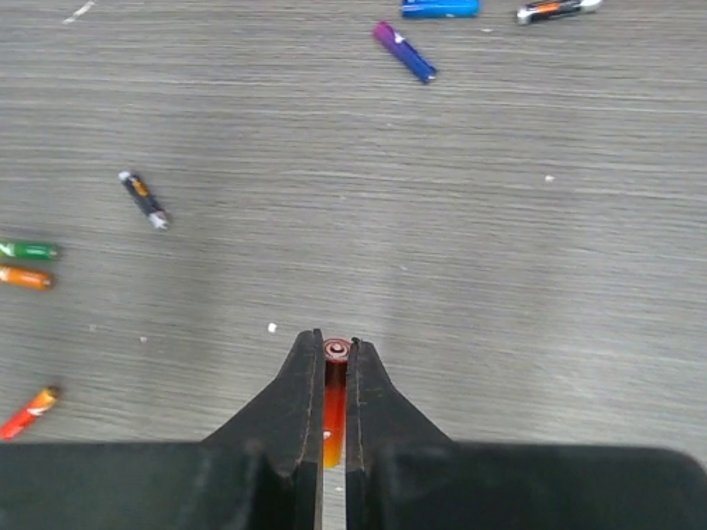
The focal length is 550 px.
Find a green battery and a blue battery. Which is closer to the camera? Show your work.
Green battery: pixel (6, 248), depth ≈ 33.4 cm
Blue battery: pixel (419, 6), depth ≈ 30.1 cm
Compare the depths: 30.1 < 33.4
Closer to the camera: blue battery
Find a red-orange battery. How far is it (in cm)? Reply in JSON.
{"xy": [335, 346], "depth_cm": 14.1}
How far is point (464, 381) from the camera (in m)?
0.293
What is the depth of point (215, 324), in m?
0.319
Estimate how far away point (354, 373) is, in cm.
11.6
